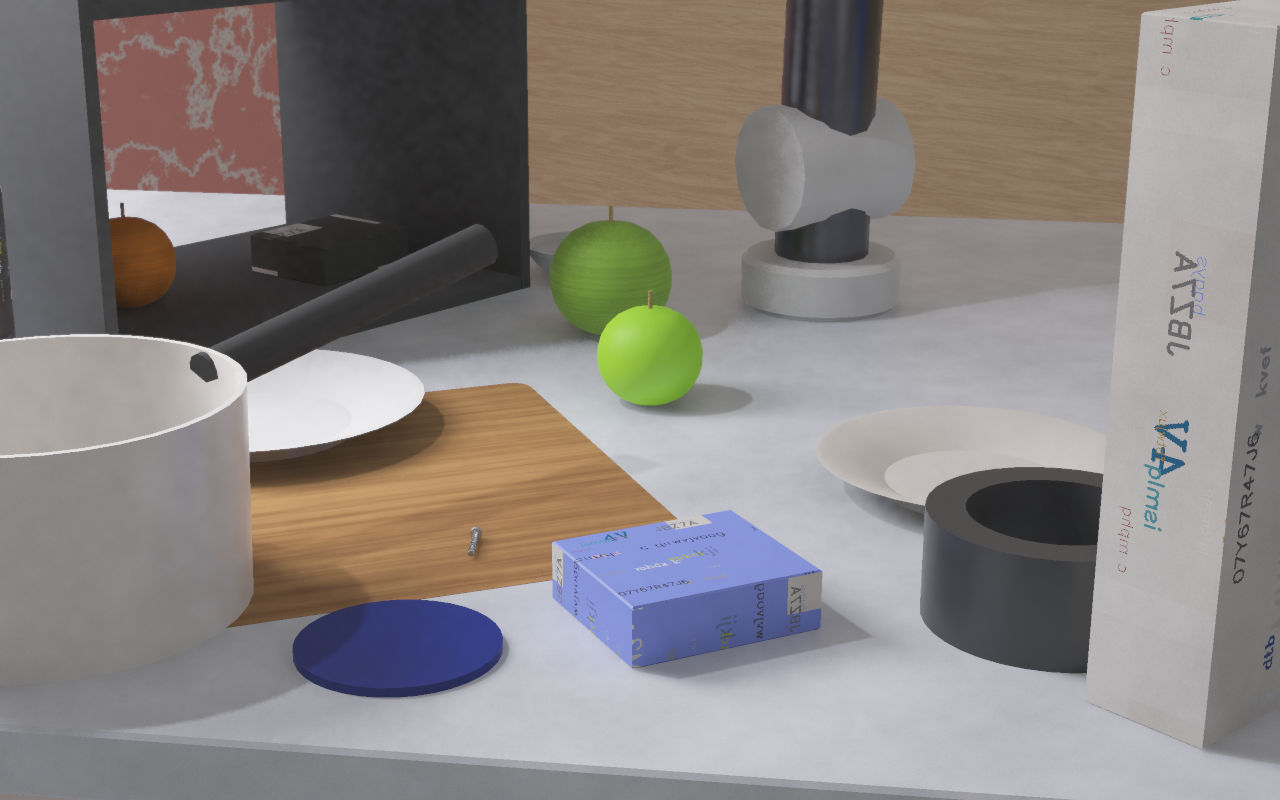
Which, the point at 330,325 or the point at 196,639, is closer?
the point at 196,639

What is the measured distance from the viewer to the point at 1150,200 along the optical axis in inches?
26.66

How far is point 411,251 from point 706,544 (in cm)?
64.1

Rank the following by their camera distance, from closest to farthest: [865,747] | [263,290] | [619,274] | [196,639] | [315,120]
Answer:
[865,747] < [196,639] < [619,274] < [263,290] < [315,120]

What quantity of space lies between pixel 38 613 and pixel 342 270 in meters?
0.604

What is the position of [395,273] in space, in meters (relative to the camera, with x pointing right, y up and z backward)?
(-0.117, 0.061, -0.925)

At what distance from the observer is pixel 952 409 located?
3.402ft

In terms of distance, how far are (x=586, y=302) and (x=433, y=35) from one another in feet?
0.873

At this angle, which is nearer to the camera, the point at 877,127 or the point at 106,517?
the point at 106,517

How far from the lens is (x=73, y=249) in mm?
1093

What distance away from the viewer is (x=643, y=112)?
4.037 meters

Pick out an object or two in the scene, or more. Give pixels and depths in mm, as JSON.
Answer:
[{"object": "coaster", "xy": [397, 648], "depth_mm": 779}]

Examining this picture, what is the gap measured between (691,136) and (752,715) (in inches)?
130.63

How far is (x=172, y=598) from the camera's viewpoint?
77.3 centimetres

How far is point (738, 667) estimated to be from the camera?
0.773m

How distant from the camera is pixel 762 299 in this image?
50.31 inches

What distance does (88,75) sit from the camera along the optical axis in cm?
104.9

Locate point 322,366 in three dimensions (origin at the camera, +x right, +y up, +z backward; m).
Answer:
(-0.184, 0.019, -1.117)
